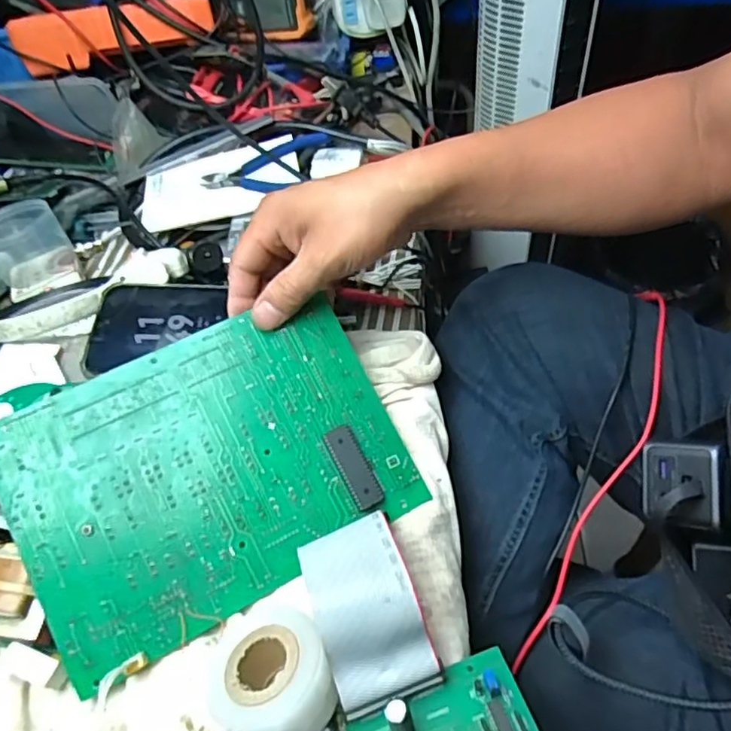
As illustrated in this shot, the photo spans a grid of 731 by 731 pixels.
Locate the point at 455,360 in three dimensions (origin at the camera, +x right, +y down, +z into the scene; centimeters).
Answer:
(7.4, -0.4, 48.0)

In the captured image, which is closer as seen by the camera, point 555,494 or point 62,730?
point 62,730

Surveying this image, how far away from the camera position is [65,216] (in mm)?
548

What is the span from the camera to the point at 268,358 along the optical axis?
15.11 inches

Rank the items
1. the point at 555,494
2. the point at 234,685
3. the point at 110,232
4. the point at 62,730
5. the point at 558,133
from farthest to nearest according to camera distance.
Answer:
the point at 110,232 → the point at 555,494 → the point at 558,133 → the point at 62,730 → the point at 234,685

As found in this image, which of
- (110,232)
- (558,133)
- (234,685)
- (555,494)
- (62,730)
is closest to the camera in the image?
(234,685)

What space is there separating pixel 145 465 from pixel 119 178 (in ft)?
1.074

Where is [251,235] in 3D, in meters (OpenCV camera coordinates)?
(-0.070, -0.081, 0.371)

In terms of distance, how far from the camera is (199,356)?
1.236ft

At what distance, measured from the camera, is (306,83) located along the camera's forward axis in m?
0.641

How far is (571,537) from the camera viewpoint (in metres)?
0.454

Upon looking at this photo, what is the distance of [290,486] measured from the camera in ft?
1.199

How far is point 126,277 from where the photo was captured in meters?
0.445

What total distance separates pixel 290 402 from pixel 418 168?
0.165m

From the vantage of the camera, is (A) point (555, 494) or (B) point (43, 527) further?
(A) point (555, 494)

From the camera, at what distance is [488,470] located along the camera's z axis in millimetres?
442

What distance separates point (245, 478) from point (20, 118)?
0.444 m

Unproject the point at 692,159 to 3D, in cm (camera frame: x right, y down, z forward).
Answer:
(21.1, -13.3, 37.1)

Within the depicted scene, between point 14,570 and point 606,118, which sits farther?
point 606,118

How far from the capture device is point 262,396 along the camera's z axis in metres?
0.377

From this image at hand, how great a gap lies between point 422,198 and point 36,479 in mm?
274

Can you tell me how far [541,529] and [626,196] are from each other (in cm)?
24.5

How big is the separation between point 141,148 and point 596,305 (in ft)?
1.431
